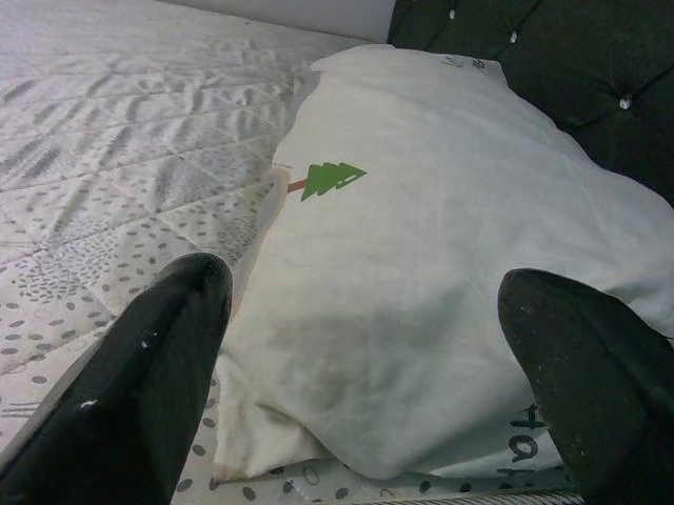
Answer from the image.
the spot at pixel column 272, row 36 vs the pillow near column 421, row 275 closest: The pillow near column 421, row 275
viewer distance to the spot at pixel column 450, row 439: 23.8 centimeters
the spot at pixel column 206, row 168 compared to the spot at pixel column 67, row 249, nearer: The spot at pixel column 67, row 249
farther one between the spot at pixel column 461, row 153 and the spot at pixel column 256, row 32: The spot at pixel column 256, row 32
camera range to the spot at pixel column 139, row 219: 42.0 centimeters
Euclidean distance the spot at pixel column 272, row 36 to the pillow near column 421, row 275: 111.4 centimeters
